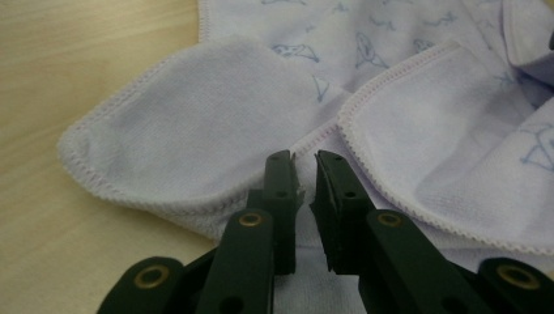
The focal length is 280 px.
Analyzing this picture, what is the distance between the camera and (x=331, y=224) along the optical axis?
3.06 inches

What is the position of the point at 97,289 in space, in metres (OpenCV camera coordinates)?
(-0.060, 0.044, 0.094)

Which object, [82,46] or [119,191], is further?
[82,46]

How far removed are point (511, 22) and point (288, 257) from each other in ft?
0.838

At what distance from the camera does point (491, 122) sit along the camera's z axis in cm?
16.2

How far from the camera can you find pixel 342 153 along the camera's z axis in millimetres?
111

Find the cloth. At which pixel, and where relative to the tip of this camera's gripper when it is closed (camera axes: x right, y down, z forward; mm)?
[216, 123], offset (-31, -19, -13)

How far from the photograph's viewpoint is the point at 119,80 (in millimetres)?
133

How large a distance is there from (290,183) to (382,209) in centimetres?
2.5

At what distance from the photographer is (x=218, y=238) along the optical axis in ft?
0.294

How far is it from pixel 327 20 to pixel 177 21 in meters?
0.089

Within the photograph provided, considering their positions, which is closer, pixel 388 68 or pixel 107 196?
pixel 107 196

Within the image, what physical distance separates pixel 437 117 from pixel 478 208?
6.0 centimetres

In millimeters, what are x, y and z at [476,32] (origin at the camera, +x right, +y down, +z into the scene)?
(145, -91, 205)

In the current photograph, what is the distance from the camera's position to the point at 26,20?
0.137 m

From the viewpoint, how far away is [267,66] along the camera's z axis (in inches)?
4.52

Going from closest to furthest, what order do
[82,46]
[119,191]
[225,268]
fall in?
[225,268]
[119,191]
[82,46]

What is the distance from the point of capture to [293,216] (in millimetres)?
76
